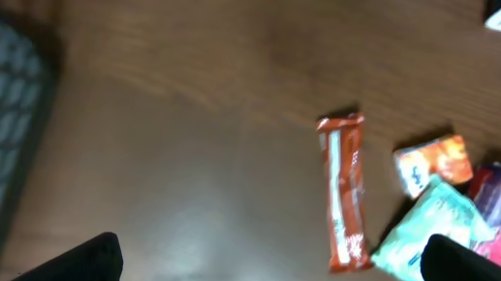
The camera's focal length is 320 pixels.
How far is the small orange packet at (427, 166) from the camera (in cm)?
35.2
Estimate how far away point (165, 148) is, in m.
0.36
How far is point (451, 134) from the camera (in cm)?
37.9
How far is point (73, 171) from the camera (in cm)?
35.8
